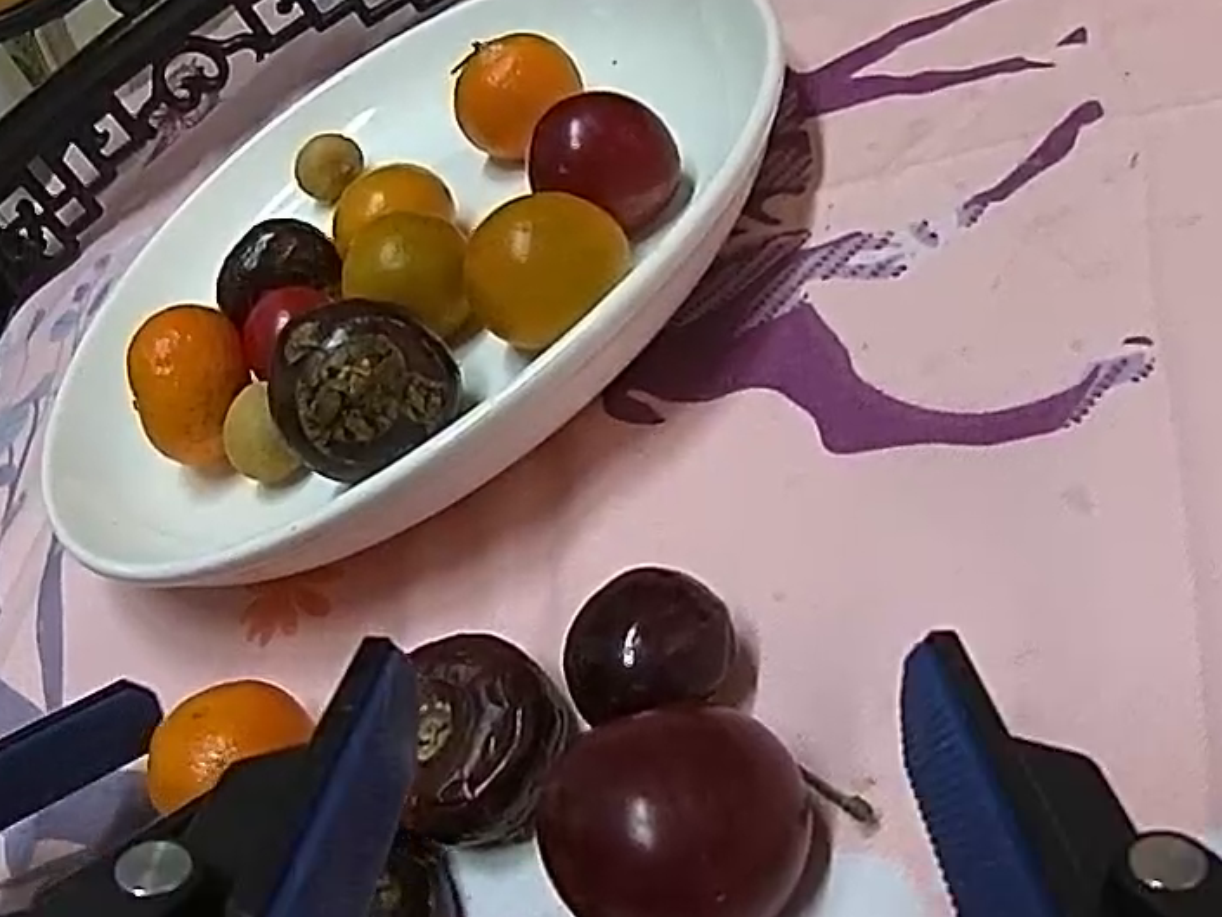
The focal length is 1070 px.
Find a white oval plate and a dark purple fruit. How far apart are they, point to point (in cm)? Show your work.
White oval plate: at (676, 35), depth ≈ 31.9 cm
Dark purple fruit: at (647, 637), depth ≈ 17.2 cm
Offset in the image plane ≈ 15.0 cm
Depth offset = 31.9 − 17.2 = 14.7 cm
Straight-line distance = √(offset in the image plane² + depth offset²) = √(15.0² + 14.7²) = 21.0 cm
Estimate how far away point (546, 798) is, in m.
0.150
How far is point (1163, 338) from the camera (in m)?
0.187
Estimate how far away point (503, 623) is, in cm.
21.7
